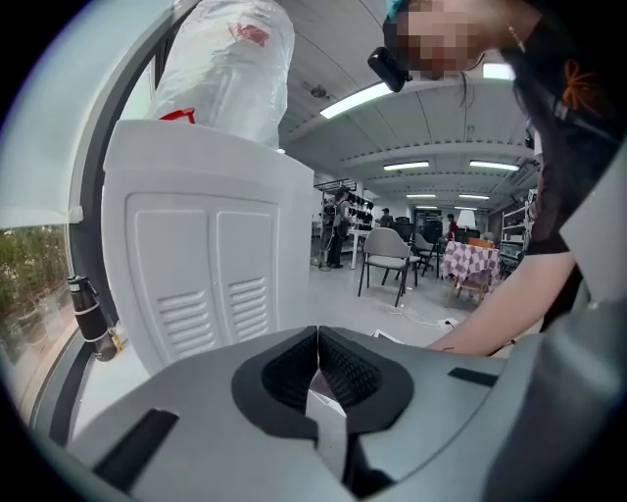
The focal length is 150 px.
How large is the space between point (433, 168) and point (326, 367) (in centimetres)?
511.8

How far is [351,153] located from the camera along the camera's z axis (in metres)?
3.338

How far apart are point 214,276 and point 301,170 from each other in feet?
0.638

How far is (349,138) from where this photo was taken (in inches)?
107.48

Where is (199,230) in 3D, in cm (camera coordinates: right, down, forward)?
(-11.9, -2.3, 13.0)

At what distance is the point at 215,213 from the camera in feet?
0.455

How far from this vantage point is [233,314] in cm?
17.2

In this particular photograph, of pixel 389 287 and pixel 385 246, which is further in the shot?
pixel 389 287

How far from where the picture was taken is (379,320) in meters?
1.214

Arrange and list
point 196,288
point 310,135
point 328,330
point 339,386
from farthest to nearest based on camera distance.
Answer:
1. point 310,135
2. point 196,288
3. point 328,330
4. point 339,386

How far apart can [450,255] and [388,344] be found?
1918mm

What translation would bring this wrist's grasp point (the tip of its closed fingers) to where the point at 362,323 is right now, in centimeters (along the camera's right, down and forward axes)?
(41.2, 55.9, 107.8)

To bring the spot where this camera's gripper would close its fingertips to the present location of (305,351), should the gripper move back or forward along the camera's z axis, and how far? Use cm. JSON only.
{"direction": "back", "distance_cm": 2.3}

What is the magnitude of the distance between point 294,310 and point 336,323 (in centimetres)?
109.3

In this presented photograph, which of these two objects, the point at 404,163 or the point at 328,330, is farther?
the point at 404,163

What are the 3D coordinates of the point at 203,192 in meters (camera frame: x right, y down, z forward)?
(-0.114, -0.062, 0.125)

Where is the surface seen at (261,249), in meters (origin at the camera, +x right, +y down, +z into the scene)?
(-0.071, -0.004, 0.191)

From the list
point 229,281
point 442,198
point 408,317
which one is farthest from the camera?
point 442,198

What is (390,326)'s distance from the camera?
1110 millimetres

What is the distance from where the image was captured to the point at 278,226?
0.672 feet

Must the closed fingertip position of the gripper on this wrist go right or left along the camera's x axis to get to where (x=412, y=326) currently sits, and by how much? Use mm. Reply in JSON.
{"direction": "right", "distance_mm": 857}

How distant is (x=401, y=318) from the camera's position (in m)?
1.224

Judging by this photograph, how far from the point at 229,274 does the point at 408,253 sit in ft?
4.830

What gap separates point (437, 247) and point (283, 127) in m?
3.880

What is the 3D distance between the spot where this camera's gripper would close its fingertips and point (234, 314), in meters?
0.132

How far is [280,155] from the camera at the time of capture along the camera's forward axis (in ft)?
0.602

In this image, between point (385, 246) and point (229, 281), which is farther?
point (385, 246)
